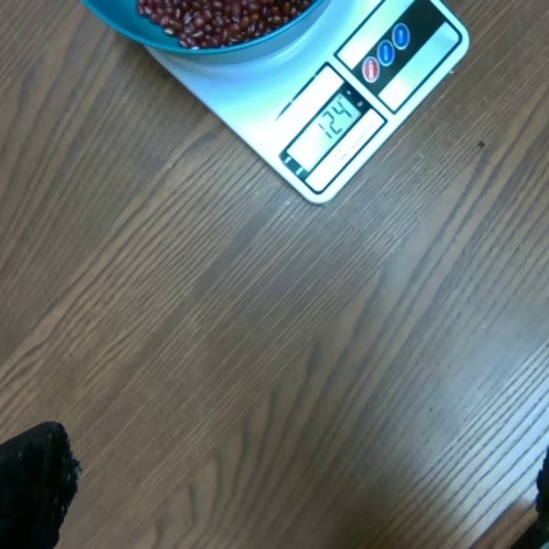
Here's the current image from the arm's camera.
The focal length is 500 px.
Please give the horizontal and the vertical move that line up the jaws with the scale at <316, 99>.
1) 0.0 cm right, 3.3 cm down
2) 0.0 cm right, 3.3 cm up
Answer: 2
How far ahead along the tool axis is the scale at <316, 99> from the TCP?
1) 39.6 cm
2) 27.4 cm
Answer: 2
